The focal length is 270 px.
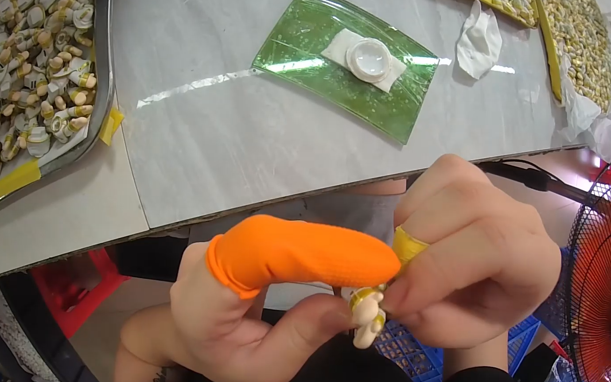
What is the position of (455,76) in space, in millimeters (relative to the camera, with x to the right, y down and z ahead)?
(108, -87, 165)

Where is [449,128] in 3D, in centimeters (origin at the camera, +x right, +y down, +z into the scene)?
(10.3, -4.7, 17.3)

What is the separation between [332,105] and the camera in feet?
0.511

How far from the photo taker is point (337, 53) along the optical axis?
14.3 centimetres

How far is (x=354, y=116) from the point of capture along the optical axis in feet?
0.522

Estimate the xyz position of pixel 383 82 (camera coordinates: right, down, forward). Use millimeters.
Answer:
(47, -67, 152)

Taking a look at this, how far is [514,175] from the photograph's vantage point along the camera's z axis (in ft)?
1.734

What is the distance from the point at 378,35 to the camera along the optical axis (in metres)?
0.146

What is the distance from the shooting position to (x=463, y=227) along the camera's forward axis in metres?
0.076

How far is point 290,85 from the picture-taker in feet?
0.489

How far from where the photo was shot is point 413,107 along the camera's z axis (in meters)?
0.161

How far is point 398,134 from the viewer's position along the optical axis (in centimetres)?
16.4
